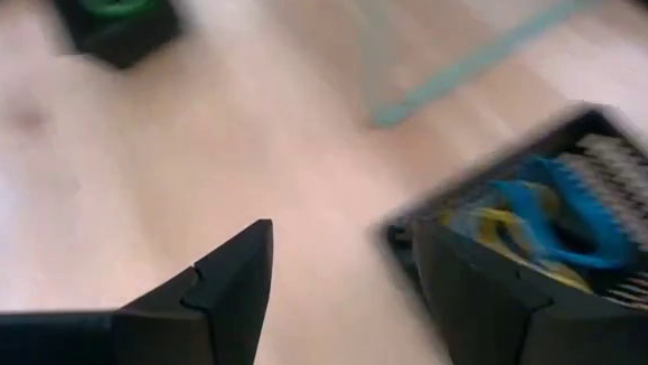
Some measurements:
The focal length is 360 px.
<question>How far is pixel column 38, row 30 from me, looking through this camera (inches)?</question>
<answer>14.8 in</answer>
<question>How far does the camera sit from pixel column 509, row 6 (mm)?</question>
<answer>309 mm</answer>
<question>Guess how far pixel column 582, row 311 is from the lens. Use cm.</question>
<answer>5.8 cm</answer>
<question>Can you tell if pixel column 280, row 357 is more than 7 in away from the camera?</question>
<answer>yes</answer>
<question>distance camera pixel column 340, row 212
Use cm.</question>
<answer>27.2 cm</answer>
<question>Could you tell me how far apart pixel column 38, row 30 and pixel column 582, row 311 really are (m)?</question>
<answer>0.505 m</answer>
